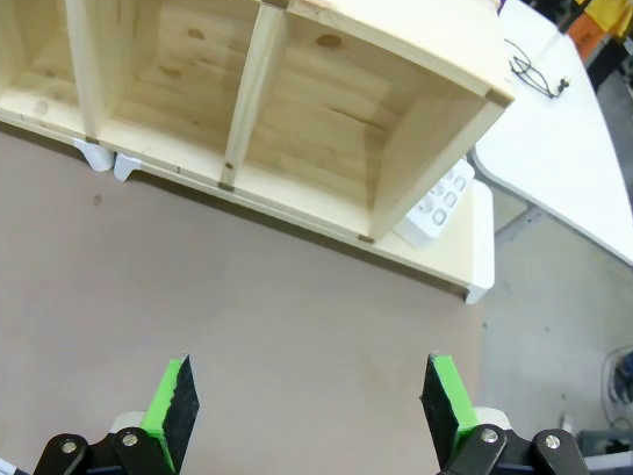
From the viewpoint of this photo, the spot at pixel 193,54 is 55 cm away.
Between the white side table at pixel 561,162 and the spot at pixel 440,91, the one more in the foreground is the spot at pixel 440,91.
The spot at pixel 266,378 is at a depth of 48 cm.
The camera sees the spot at pixel 536,43 at a depth of 127 cm.
Measured point to point, the white side table at pixel 561,162 and the spot at pixel 306,206 are 78 cm apart.
The range from the camera to the spot at pixel 194,57 is 55 cm.
Relative to the camera, the spot at pixel 33,322 sits at a depth of 42 cm.
